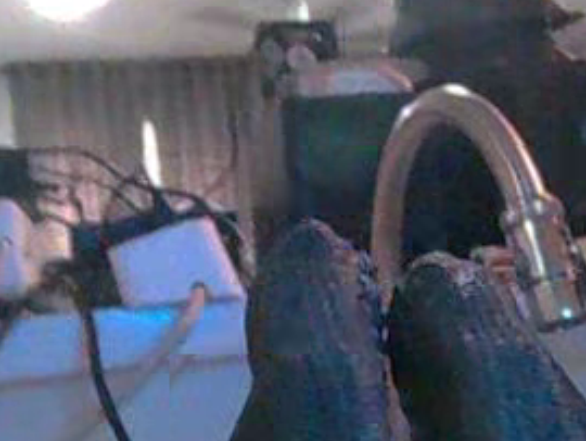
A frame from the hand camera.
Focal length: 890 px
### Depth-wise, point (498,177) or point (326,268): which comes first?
point (326,268)

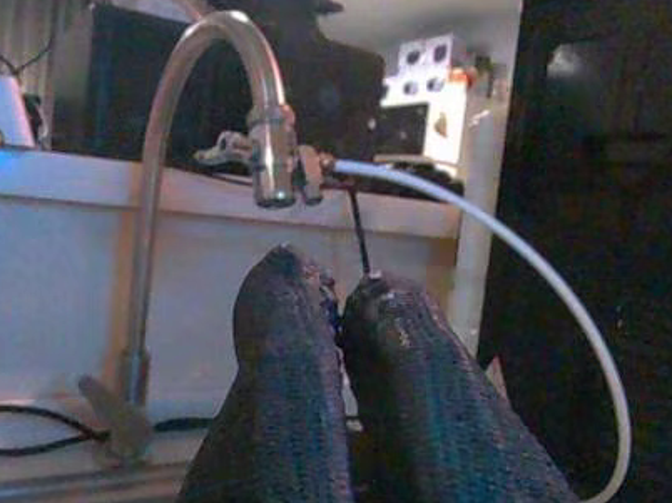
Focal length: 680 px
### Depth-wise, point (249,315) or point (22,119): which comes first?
point (249,315)

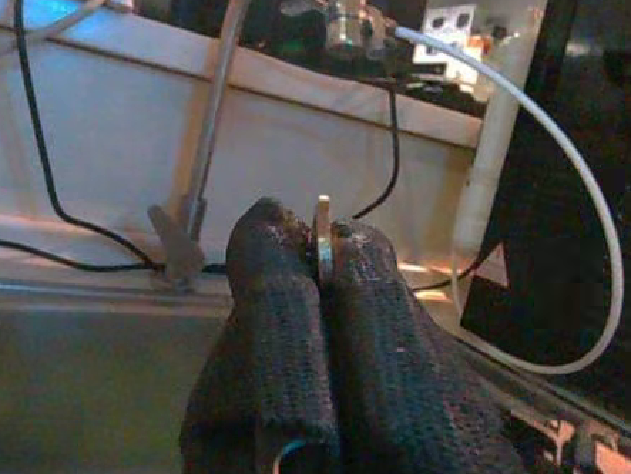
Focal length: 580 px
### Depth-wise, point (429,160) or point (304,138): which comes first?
point (304,138)

